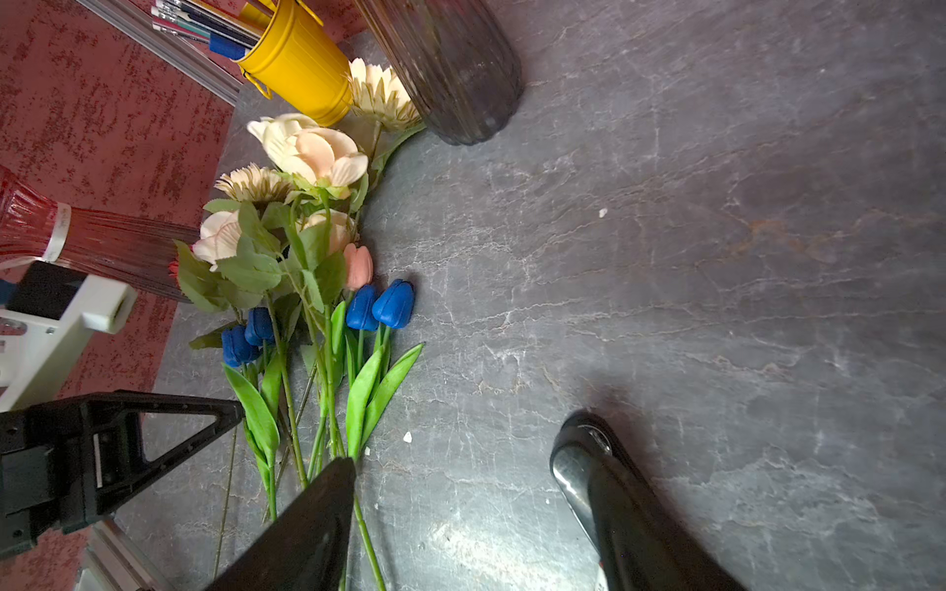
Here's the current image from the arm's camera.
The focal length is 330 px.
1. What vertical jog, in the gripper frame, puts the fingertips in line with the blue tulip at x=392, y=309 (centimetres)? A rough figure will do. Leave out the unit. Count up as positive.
-6
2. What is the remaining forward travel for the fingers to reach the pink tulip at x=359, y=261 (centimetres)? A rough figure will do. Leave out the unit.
26
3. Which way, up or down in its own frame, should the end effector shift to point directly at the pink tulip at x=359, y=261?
down
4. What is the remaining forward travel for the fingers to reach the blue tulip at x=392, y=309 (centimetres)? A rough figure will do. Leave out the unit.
20
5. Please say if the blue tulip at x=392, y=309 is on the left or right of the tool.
left
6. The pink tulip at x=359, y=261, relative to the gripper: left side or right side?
left
